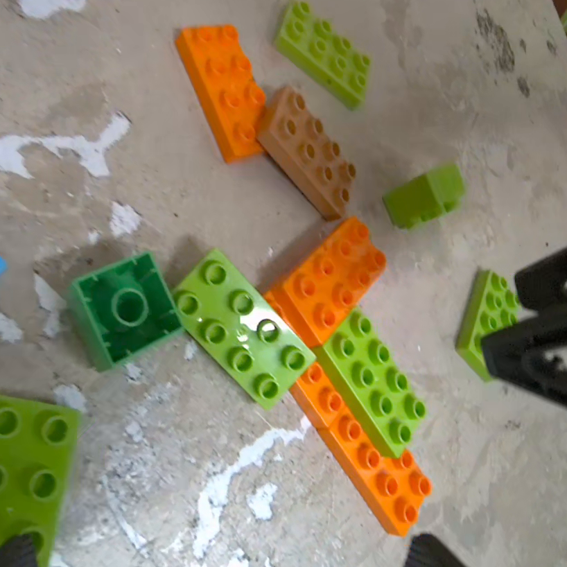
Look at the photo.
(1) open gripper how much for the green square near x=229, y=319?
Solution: About 3.1 cm across.
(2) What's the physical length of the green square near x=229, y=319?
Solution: Best guess, 6.3 cm.
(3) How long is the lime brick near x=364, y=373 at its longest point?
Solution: It's 6.3 cm long.
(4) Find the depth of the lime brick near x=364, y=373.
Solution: I'd estimate 22.1 cm.
